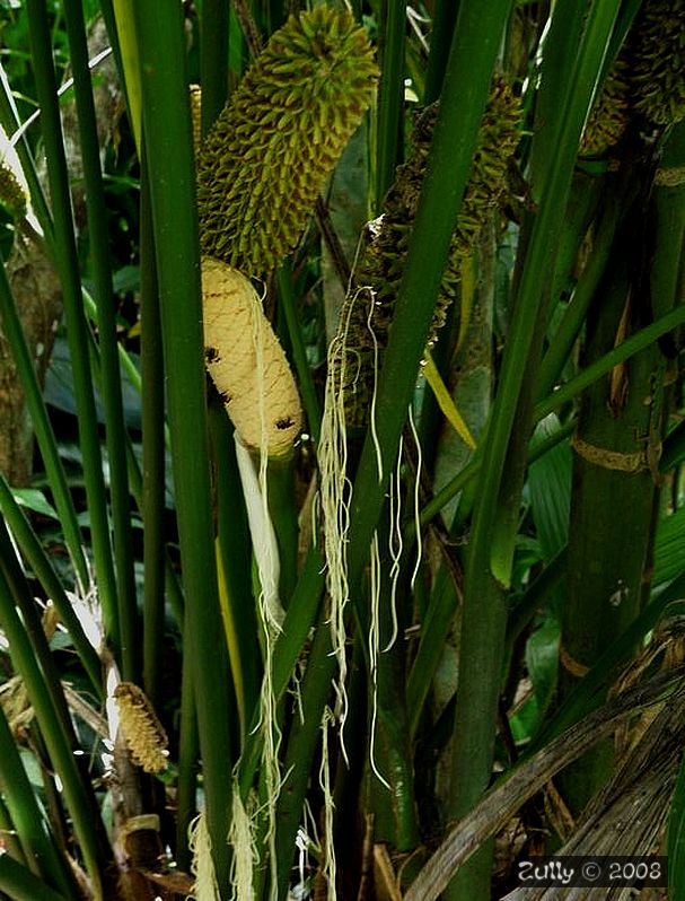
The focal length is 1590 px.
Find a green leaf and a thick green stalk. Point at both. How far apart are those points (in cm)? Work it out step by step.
Green leaf: pixel (551, 490), depth ≈ 157.0 cm
Thick green stalk: pixel (501, 429), depth ≈ 90.2 cm
Difference across the image ≈ 12.7 cm
Depth difference = 157.0 - 90.2 = 66.8 cm
Distance = √(difference across the image² + depth difference²) = √(12.7² + 66.8²) = 68.0 cm
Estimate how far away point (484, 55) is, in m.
0.75
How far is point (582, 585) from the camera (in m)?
1.09
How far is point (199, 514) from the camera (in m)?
0.87
